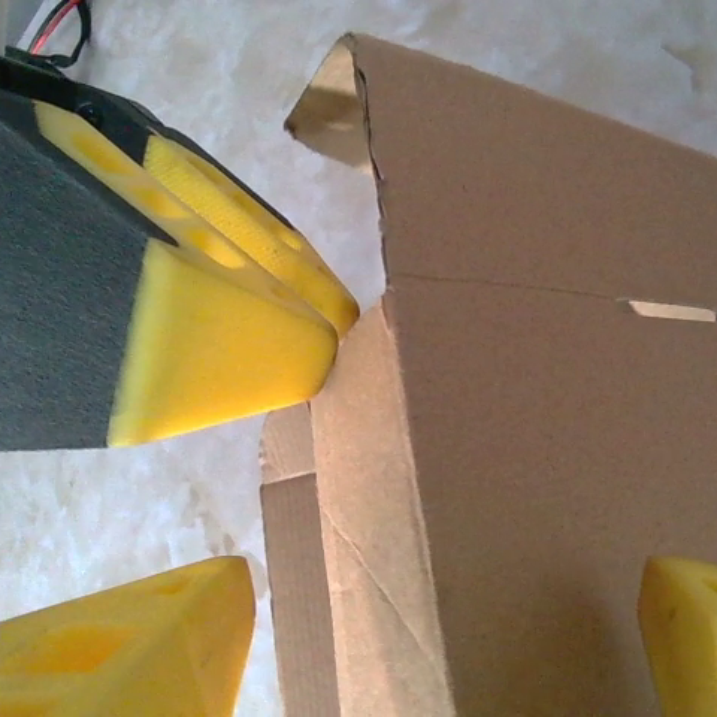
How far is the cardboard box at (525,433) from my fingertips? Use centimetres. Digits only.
3
